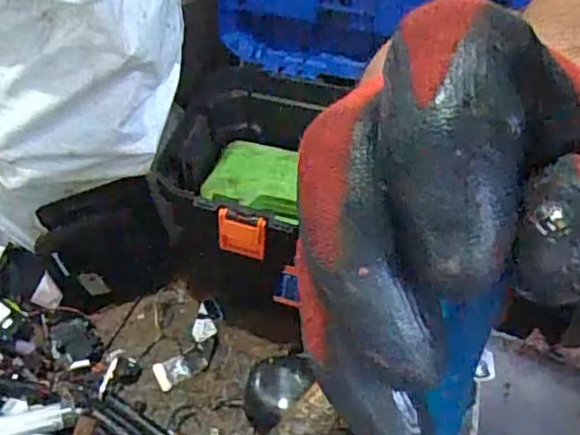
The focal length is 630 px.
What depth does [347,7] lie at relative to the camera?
83.6 cm

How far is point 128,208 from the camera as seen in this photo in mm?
787

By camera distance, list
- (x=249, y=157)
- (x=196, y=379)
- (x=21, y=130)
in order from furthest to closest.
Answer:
1. (x=249, y=157)
2. (x=196, y=379)
3. (x=21, y=130)

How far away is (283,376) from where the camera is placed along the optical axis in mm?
739

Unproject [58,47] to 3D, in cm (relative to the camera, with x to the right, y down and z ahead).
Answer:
(-22.8, -16.7, 60.5)

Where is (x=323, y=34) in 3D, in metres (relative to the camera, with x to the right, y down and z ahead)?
(0.042, -0.245, 0.861)

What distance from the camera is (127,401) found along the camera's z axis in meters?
0.756

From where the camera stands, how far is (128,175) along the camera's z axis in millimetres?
751

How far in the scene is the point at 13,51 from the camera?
0.641 m

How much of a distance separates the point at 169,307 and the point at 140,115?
26.7 centimetres

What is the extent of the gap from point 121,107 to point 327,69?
0.307 metres

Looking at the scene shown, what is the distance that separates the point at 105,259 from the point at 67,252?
0.051m

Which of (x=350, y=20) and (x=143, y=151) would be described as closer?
(x=143, y=151)

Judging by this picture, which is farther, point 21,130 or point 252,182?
point 252,182

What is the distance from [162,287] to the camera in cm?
84.5

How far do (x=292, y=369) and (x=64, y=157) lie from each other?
0.363 meters

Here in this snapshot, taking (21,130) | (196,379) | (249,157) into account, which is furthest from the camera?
(249,157)

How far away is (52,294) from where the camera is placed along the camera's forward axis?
2.598 ft

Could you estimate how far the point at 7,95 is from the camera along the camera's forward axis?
65.1cm

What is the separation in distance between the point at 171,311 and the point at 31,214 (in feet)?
0.722

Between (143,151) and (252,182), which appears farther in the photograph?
(252,182)

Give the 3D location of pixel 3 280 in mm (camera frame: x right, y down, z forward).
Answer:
(-381, 83, 799)

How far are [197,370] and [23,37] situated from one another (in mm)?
434
